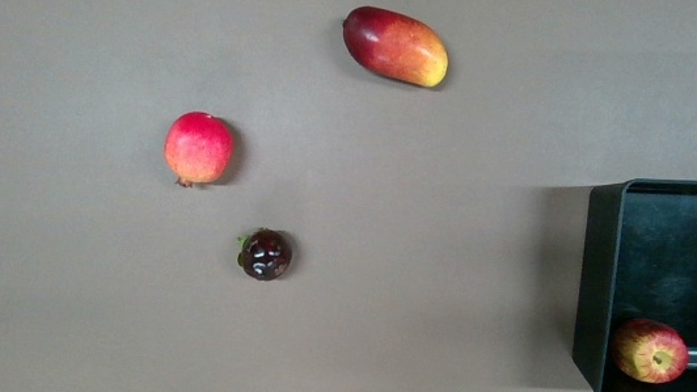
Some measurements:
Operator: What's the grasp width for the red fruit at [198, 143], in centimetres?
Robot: 7.4 centimetres
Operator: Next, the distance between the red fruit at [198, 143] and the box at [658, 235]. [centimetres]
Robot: 54.7 centimetres
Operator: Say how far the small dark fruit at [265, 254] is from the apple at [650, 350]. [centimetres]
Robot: 44.9 centimetres
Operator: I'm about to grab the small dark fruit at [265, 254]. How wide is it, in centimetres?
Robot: 6.1 centimetres
